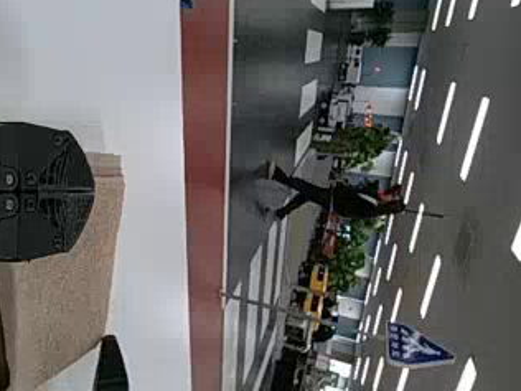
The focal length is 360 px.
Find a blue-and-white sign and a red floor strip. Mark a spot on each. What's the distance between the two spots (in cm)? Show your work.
Blue-and-white sign: at (413, 347), depth ≈ 286.3 cm
Red floor strip: at (208, 160), depth ≈ 286.3 cm
Difference across the image ≈ 223.7 cm
Depth difference = 286.3 - 286.3 = 0.0 cm
Total distance = √(difference across the image² + depth difference²) = √(223.7² + 0.0²) = 223.7 cm
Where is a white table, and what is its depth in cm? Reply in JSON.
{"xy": [147, 243], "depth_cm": 47.4}
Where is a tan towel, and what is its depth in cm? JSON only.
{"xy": [70, 299], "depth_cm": 30.5}
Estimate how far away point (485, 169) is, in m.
4.755
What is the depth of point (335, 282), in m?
10.054
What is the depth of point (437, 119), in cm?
799.7
